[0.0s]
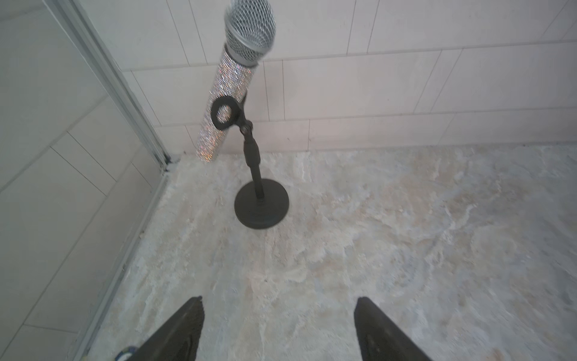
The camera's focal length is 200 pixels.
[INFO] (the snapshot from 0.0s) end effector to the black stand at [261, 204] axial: 27.8 cm
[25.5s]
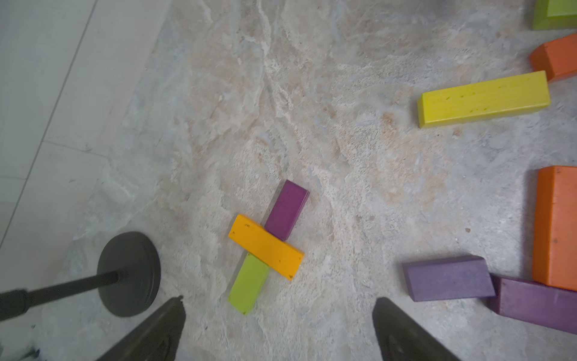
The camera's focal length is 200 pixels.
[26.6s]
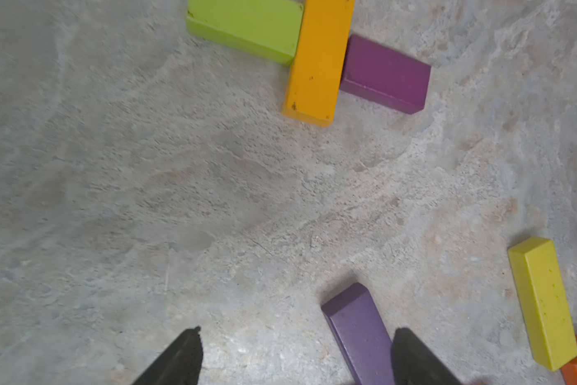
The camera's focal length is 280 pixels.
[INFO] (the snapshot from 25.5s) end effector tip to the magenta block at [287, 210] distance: 13.2 cm
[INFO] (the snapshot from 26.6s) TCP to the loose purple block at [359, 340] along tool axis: 4.3 cm
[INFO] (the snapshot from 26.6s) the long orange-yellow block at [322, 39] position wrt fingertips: Right by 1.4 cm / up by 8.4 cm / forward by 11.5 cm
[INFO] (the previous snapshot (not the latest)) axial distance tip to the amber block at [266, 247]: 11.3 cm
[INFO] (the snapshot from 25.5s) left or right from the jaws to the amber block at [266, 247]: Left
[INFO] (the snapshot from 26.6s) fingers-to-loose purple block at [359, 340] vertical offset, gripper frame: Down by 6.3 cm
